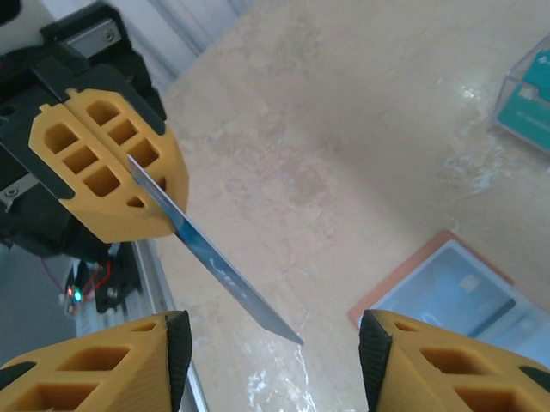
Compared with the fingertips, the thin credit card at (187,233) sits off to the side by 3.4 cm left.
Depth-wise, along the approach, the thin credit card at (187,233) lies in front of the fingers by 4.2 cm.
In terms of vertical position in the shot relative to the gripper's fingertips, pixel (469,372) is further down.
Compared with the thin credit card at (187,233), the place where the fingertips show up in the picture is lower.
